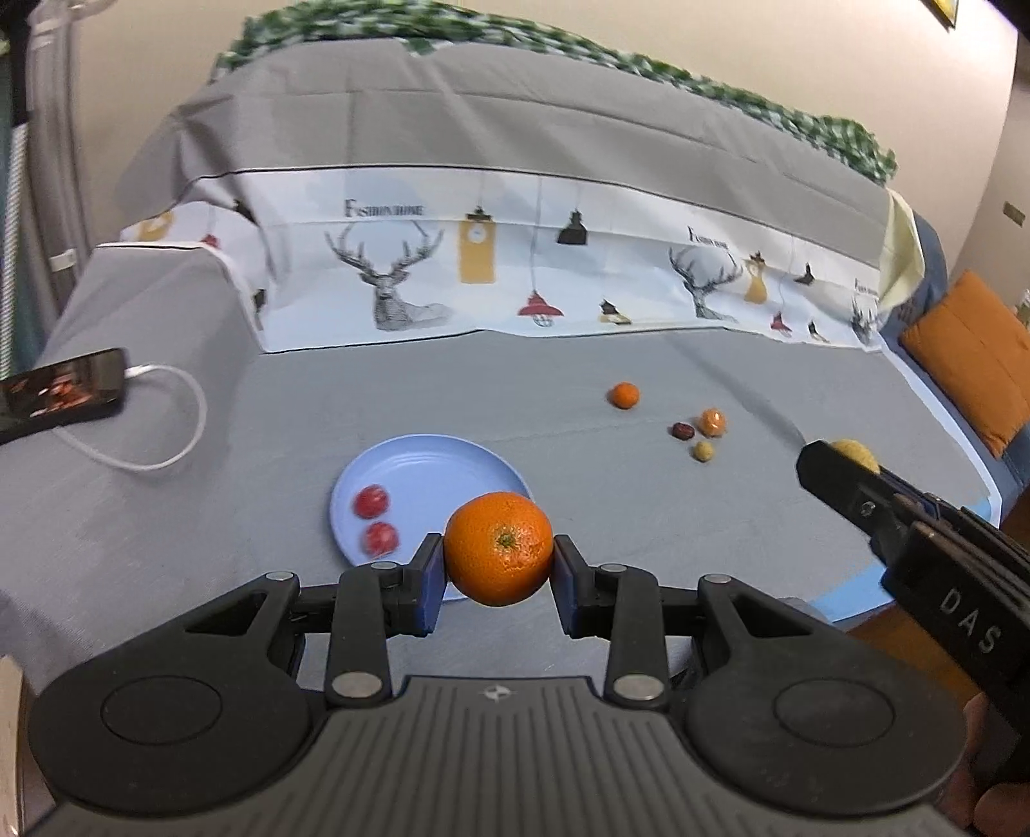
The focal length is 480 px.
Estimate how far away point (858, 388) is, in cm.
84.4
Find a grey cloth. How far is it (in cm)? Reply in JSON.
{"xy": [338, 103], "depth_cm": 58.2}
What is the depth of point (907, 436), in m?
0.75
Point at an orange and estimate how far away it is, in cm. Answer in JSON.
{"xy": [499, 541], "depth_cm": 12.6}
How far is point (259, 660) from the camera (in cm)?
6.1
